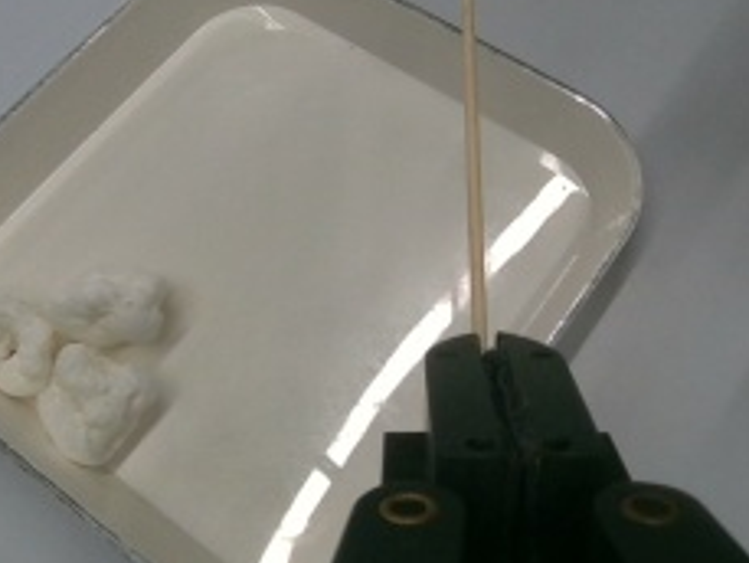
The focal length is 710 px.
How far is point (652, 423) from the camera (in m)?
0.171
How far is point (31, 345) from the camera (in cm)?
16.8
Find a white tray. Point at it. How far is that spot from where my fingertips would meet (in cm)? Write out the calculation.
Where the fingertips would meet: pixel (476, 401), depth ~ 11.4 cm
White tray: pixel (230, 155), depth ~ 19.8 cm
Forward = object depth - fingertip depth = 19.8 - 11.4 = 8.4 cm
Right of the fingertips ~ -6.1 cm
Down from the fingertips ~ -6.3 cm
Straight-line distance = sqrt(forward**2 + right**2 + down**2) = sqrt(8.4**2 + (-6.1)**2 + (-6.3)**2) = 12.1 cm
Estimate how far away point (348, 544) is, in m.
0.067
